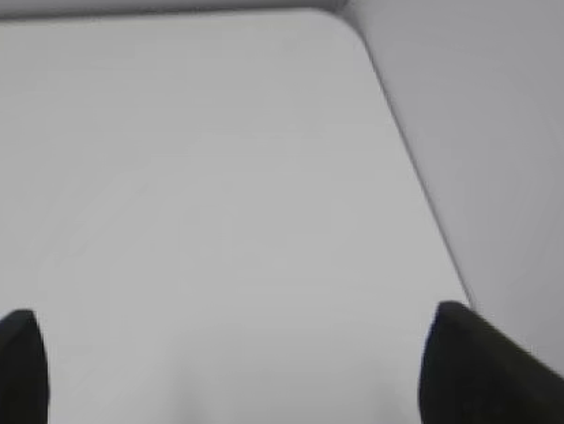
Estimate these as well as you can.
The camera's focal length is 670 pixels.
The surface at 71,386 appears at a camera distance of 25 cm.
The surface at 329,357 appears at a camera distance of 28 cm.
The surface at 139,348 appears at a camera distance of 26 cm.
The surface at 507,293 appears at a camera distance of 29 cm.
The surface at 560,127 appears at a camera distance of 25 cm.
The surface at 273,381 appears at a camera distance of 27 cm.
